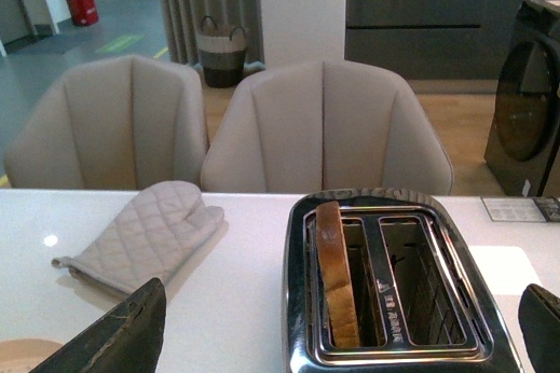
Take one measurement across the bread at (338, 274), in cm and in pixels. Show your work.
Physical span ≈ 1.9 cm
Opposite edges: (322, 277), (349, 273)
Span in pixels = √((349 − 322)² + (277 − 273)²) = 27 px
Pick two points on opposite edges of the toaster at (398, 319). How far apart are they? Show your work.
Physical span ≈ 15.1 cm
Opposite edges: (282, 324), (500, 315)
Span in pixels = √((500 − 282)² + (324 − 315)²) = 218 px
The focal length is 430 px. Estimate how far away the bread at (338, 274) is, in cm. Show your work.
Depth = focal length × physical span ÷ span in pixels = 430 × 1.9 ÷ 27 = 30.3 cm
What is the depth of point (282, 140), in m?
0.911
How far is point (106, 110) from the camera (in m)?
0.970
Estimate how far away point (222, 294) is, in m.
0.575
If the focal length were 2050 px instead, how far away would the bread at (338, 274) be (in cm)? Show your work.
Depth = focal length × physical span ÷ span in pixels = 2050 × 1.9 ÷ 27 = 144.3 cm
